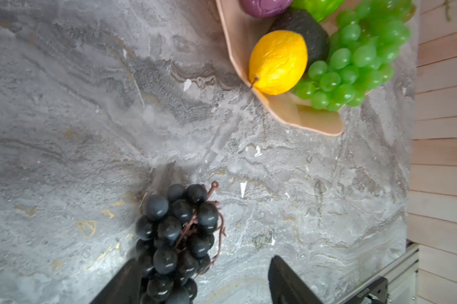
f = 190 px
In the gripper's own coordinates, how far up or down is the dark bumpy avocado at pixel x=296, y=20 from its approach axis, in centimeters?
12.0cm up

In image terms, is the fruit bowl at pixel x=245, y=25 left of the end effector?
no

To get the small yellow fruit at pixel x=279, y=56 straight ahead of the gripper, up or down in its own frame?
up

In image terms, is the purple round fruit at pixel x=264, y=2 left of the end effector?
no

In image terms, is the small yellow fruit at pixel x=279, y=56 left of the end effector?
no

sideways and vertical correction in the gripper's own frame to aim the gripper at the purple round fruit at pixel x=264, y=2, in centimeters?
6.2cm right, 13.5cm up

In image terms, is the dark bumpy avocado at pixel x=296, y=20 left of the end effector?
no

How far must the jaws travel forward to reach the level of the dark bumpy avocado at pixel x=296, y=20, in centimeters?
16.4cm

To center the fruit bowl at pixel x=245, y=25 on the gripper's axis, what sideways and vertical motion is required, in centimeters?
5.0cm right, 12.0cm up

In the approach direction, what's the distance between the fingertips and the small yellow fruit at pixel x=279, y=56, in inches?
4.6in

